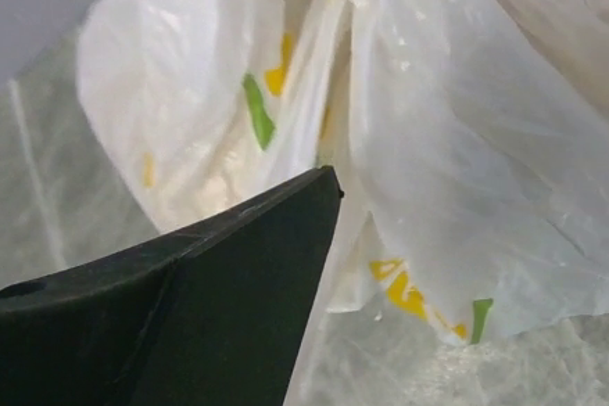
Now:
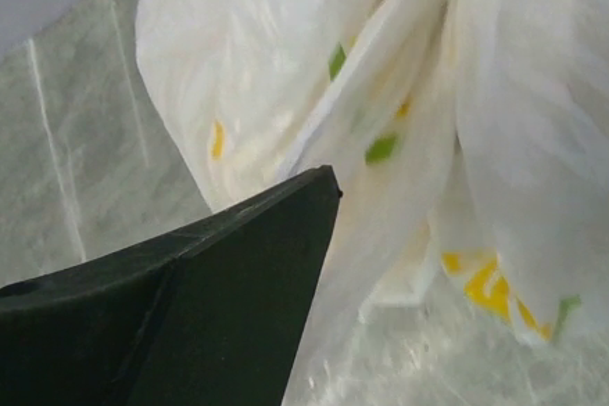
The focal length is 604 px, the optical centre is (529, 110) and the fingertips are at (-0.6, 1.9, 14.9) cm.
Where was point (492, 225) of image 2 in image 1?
[385, 235]
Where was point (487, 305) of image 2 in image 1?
[409, 309]
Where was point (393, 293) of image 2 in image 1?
[339, 300]
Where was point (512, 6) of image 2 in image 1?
[391, 31]
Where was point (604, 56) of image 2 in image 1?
[479, 72]
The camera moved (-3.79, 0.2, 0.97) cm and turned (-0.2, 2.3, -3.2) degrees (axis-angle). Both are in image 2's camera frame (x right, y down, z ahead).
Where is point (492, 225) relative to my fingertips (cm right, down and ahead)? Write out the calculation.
In image 1: (385, 235)
Lens distortion: small
Corrected for the turn = (385, 235) rotated by (0.2, -2.3, 3.2) degrees = (352, 225)
Parallax in x = 352 - 492 = -140 px
Pixels from centre = 352 - 529 = -177 px
Depth = (focal length · move right - pixels from centre · move ahead) / parallax = (604 · (-3.79) - (-177) · 0.97) / (-140) = (-2289.16 - (-171.69)) / (-140) = -2117.47 / (-140) = 15.1 cm
Right of the camera = (x - centre x) · depth / focal length = (492 - 529) · 15.1 / 604 = -0.9 cm
Down from the camera = (y - centre y) · depth / focal length = (225 - 110) · 15.1 / 604 = 2.9 cm
Offset = (right, down, depth) - fingertips = (-0.9, 2.9, 15.1) - (-0.6, 1.9, 14.9) = (-0.3, 1.0, 0.2) cm
If I closed now, would that point be between the fingertips? yes
